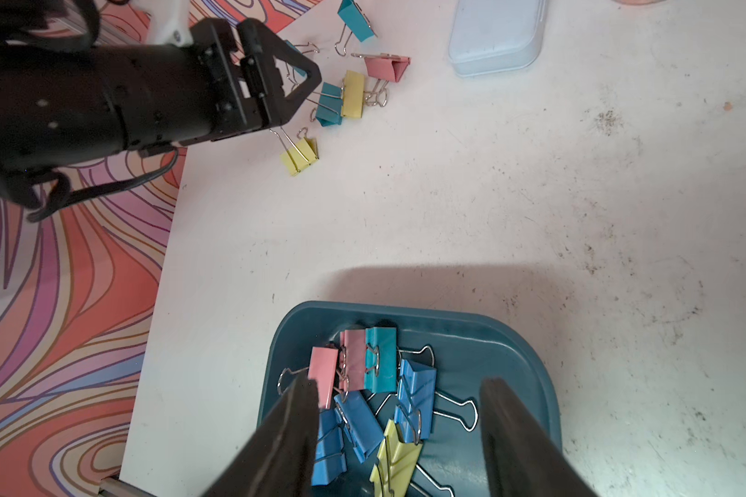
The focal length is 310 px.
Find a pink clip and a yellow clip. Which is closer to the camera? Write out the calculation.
Pink clip: pixel (353, 344), depth ~ 29.7 cm
Yellow clip: pixel (390, 478), depth ~ 25.2 cm
Compare the depths: 25.2 < 29.7
Answer: yellow clip
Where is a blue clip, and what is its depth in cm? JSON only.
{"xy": [365, 436], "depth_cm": 27.9}
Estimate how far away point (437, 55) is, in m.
0.376
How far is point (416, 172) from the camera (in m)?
0.346
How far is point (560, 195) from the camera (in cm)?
26.2
